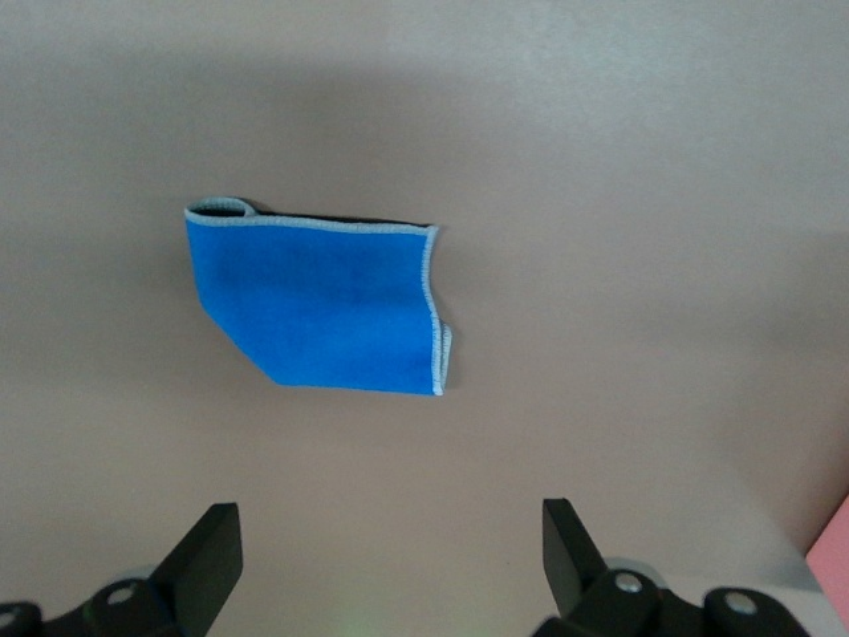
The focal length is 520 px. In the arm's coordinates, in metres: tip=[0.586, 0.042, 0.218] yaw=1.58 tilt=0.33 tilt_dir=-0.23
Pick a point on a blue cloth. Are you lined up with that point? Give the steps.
Blue cloth: pixel (325, 301)
Going straight down, the gripper lands at: (432, 275)
Gap right in the picture: about -0.075 m
Gap up in the picture: about -0.015 m
Picture right, in the arm's axes = (cos(yaw), sin(yaw)) = (cos(1.58), sin(1.58)) = (-0.009, 1.000)
Picture up, in the arm's axes = (-sin(yaw), cos(yaw)) = (-1.000, -0.009)
Move = gap right * picture right + gap up * picture up = -0.075 * (-0.009, 1.000) + (-0.015) * (-1.000, -0.009) = (0.016, -0.075) m
Goal = tip + move = (0.586, 0.042) + (0.016, -0.075) = (0.602, -0.033) m
Length of the move = sqrt(0.016^2 + (-0.075)^2) = 0.077 m
Lined up (within 0.02 m)? 0.077 >= 0.02, so no
